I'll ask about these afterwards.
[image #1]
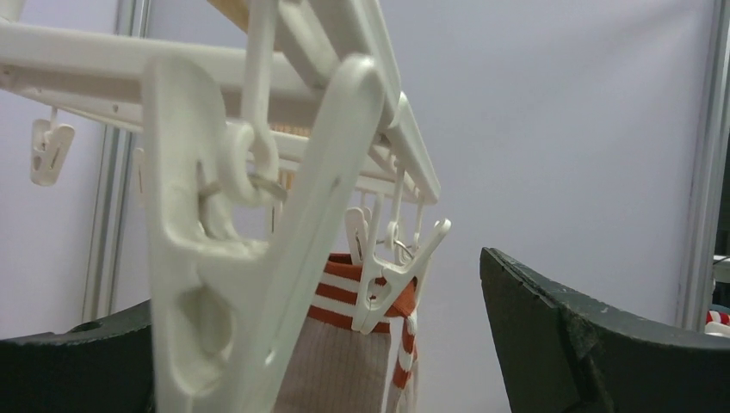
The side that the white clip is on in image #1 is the left.
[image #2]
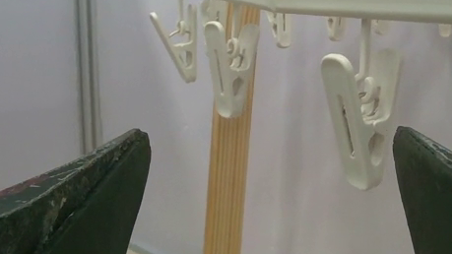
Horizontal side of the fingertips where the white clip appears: right
